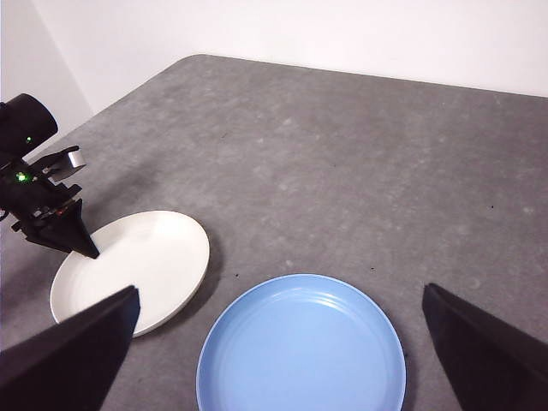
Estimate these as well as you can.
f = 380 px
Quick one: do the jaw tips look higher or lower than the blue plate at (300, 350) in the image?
The jaw tips are higher in the image.
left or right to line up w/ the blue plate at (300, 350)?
Hmm, right.
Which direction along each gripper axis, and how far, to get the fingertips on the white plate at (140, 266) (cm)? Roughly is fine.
It's 18 centimeters left, 19 centimeters down and 34 centimeters forward.
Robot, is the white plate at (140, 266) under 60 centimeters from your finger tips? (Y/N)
Y
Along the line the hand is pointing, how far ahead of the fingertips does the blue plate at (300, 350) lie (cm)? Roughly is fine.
Roughly 21 centimeters ahead of the tips.
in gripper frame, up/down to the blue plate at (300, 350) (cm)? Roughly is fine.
21 centimeters down in the wrist view.
